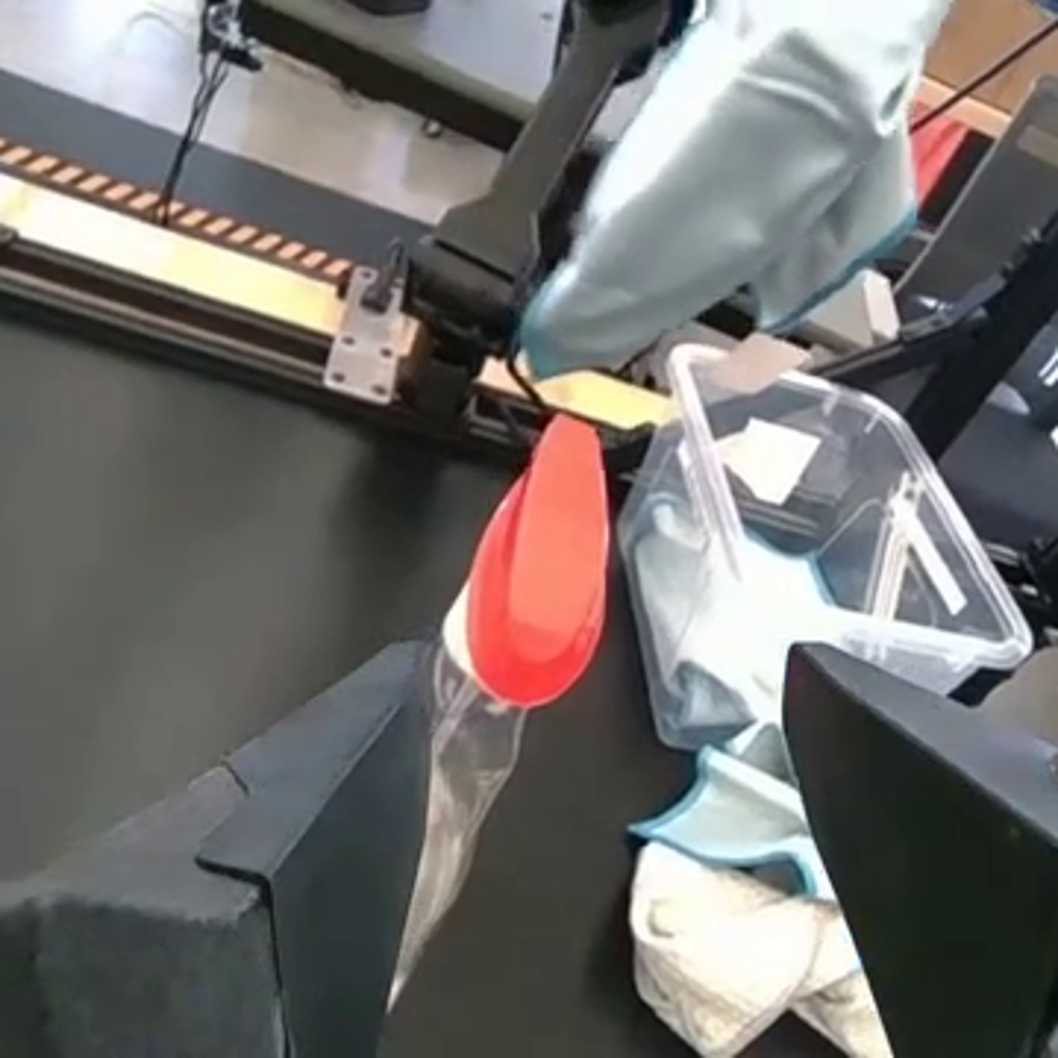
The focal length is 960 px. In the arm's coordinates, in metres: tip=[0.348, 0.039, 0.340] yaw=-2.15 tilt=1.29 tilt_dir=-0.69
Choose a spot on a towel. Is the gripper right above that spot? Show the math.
Towel: pixel (756, 177)
Where the gripper would land: below the picture
Offset right in the picture ≈ 0.093 m
Offset up in the picture ≈ 0.326 m
Picture right, in the arm's axes = (cos(yaw), sin(yaw)) = (cos(-2.15), sin(-2.15)) = (-0.547, -0.837)
Picture up, in the arm's axes = (-sin(yaw), cos(yaw)) = (0.837, -0.547)
Move = offset right · picture right + offset up · picture up = 0.093 · (-0.547, -0.837) + 0.326 · (0.837, -0.547) = (0.222, -0.256) m
Goal = tip + move = (0.348, 0.039) + (0.222, -0.256) = (0.570, -0.217) m
Distance to move = √(0.222² + (-0.256)²) = 0.339 m
Lined up (within 0.02 m)? 0.339 ≥ 0.02, so no
